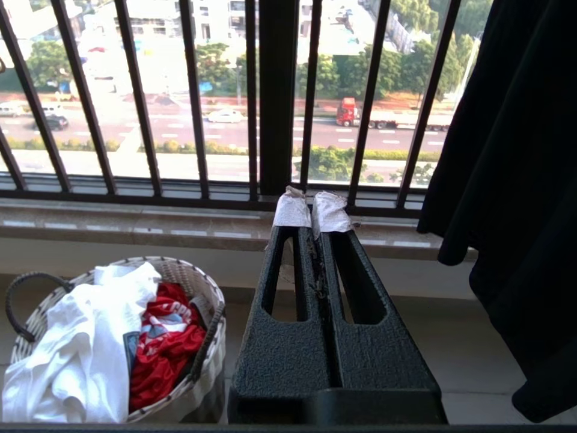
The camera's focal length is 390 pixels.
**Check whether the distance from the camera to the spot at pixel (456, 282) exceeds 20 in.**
yes

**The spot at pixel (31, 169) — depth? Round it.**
Estimated at 111 cm.

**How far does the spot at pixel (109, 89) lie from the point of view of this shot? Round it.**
Looks like 93 cm.

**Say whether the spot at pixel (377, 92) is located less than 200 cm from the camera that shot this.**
yes

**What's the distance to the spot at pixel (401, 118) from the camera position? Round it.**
Somewhere near 102 cm.

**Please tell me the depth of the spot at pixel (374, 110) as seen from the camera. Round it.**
It's about 100 cm away.

